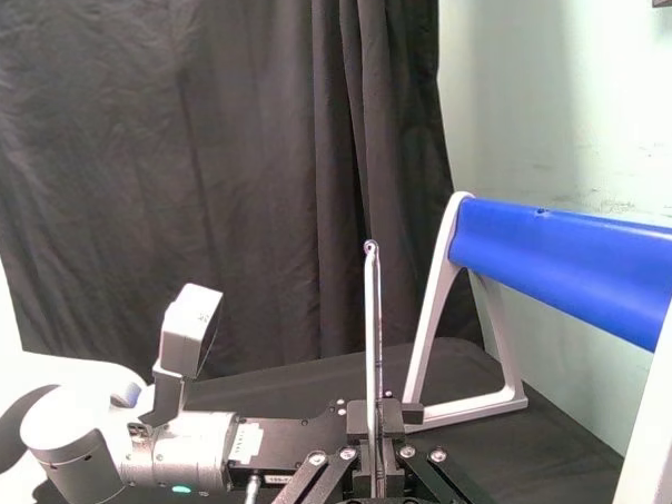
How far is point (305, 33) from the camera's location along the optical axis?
1.037 meters

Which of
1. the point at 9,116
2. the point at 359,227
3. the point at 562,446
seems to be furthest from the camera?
the point at 9,116

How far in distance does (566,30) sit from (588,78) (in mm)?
105

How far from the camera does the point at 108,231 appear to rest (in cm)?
125.7

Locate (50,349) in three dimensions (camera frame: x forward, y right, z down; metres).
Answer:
(1.347, -0.871, 0.300)

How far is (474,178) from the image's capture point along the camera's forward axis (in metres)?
1.188

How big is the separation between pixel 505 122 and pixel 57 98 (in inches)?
46.39

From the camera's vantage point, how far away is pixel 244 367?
1.258 m

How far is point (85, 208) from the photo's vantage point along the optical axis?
1253 mm

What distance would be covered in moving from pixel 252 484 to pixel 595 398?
2.680 feet

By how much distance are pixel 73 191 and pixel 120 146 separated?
0.652 ft

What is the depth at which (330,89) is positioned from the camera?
0.975 meters

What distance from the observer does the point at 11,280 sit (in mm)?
1319

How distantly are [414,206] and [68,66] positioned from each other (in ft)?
3.291

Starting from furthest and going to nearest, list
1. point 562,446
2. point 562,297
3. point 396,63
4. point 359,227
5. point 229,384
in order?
1. point 359,227
2. point 396,63
3. point 229,384
4. point 562,446
5. point 562,297

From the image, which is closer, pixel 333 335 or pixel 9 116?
pixel 333 335

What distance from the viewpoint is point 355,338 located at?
1.075 metres

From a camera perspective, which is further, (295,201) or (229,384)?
(295,201)

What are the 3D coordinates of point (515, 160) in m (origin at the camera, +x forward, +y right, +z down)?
(0.992, 0.412, -0.209)

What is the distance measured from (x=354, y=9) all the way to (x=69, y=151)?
879 millimetres

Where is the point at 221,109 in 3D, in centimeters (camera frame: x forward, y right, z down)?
(114.2, -29.5, -36.9)

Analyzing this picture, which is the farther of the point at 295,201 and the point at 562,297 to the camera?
the point at 295,201

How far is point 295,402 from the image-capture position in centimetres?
61.4
